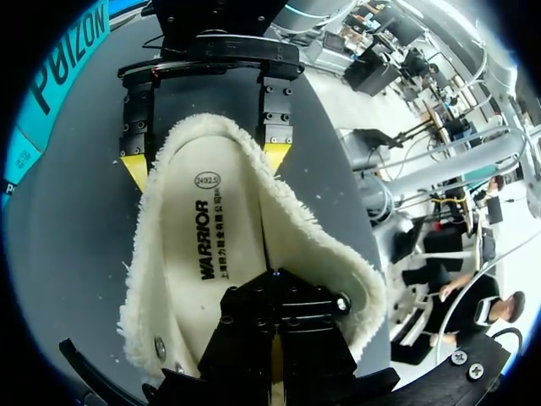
- Estimate how far the surface at (406,300) lies from the surface at (405,307) in the physical scene. Give it in mm. Reply in plain English.
- The estimated distance from the surface at (406,300) to the surface at (405,307) is 75 mm.
- From the surface at (404,231), how far is the surface at (221,133), in mm? Reply in plain English.
- Measured in 3D, the distance from the surface at (404,231) to the surface at (221,133) is 1166 mm.
- How far away does the surface at (404,231) sit from the point where this was shot, in mm? Reply in plain English.
- The surface at (404,231) appears at a camera distance of 897 mm.
